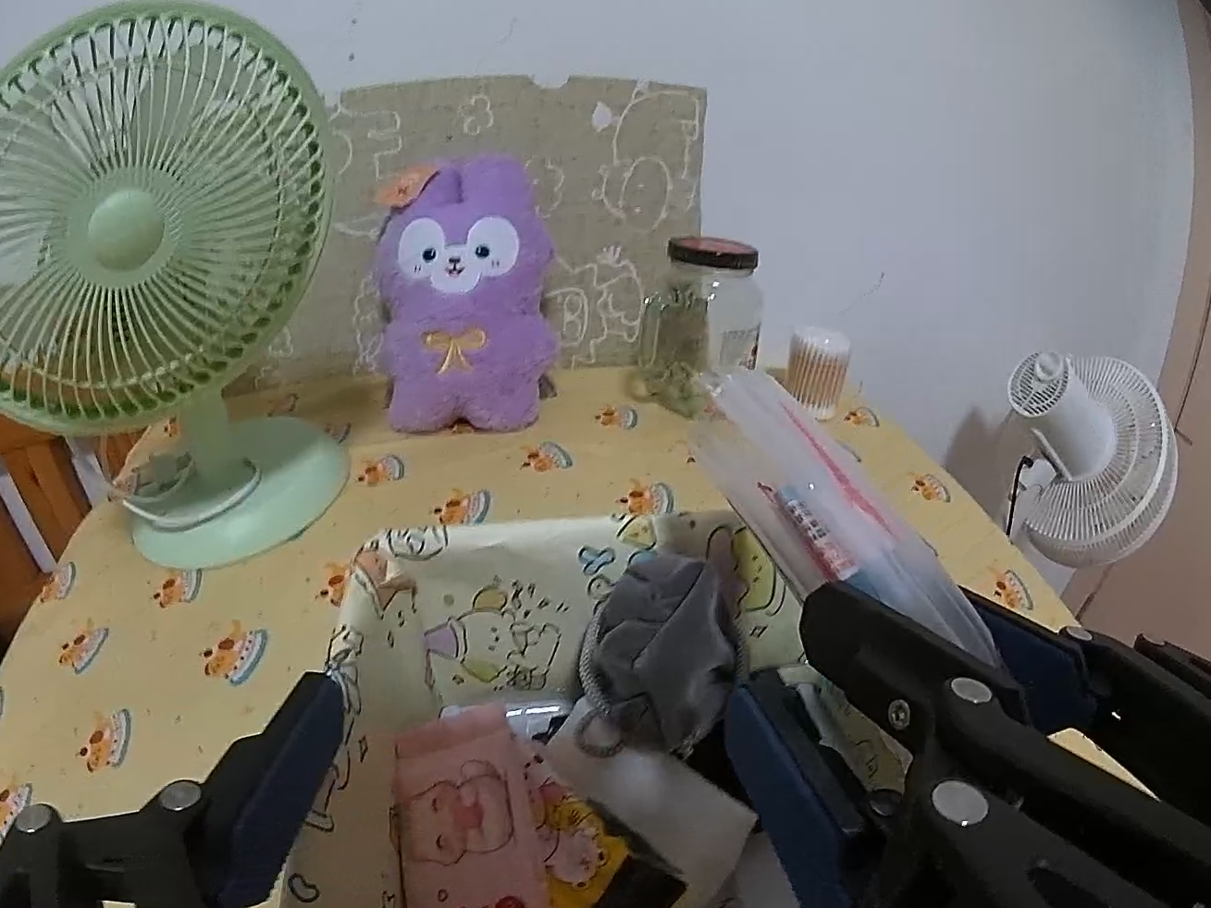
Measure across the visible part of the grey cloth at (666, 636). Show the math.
True size ≈ 6.0 cm
Endpoints: (639, 748), (686, 555)
Size in pixels = √((686 - 639)² + (748 - 555)²) = 199 px
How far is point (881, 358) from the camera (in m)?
0.556
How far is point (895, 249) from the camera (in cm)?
47.4
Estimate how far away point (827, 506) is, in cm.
10.5
